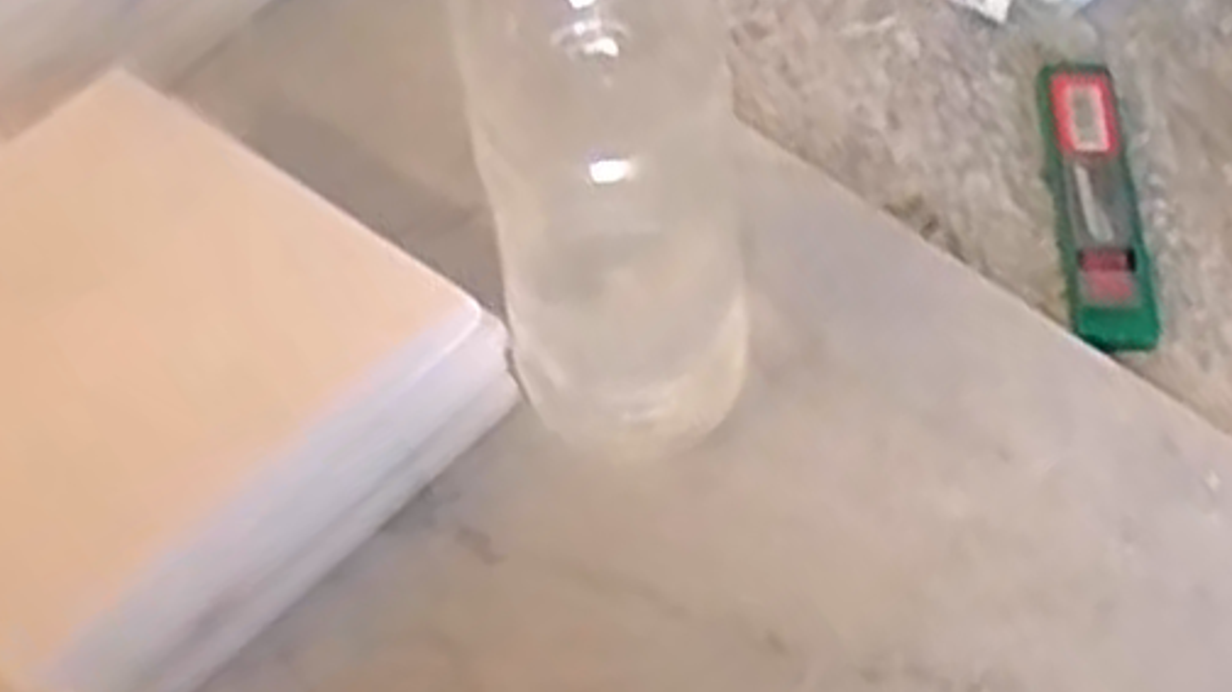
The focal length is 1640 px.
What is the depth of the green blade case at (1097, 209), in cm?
51.4
